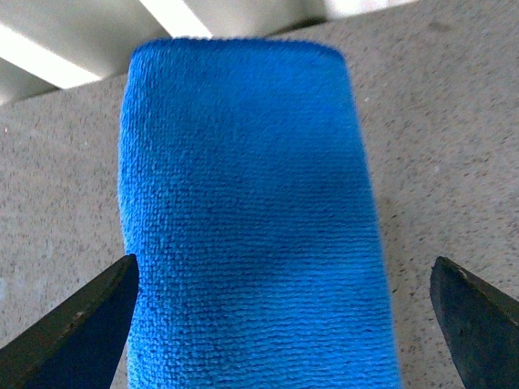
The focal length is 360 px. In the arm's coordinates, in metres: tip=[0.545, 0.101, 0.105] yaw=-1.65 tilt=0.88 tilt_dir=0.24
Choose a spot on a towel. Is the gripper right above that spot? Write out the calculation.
Towel: at (249, 243)
Where the gripper would land: (304, 279)
Gap right in the picture: about -0.018 m
Gap up in the picture: about 0.013 m
Picture right, in the arm's axes = (cos(yaw), sin(yaw)) = (cos(-1.65), sin(-1.65)) = (-0.079, -0.997)
Picture up, in the arm's axes = (-sin(yaw), cos(yaw)) = (0.997, -0.079)
Move = gap right * picture right + gap up * picture up = -0.018 * (-0.079, -0.997) + 0.013 * (0.997, -0.079) = (0.014, 0.017) m
Target = tip + move = (0.545, 0.101) + (0.014, 0.017) = (0.559, 0.118) m
Length of the move = sqrt(0.014^2 + 0.017^2) = 0.022 m
Lined up (within 0.02 m)? 0.022 >= 0.02, so no
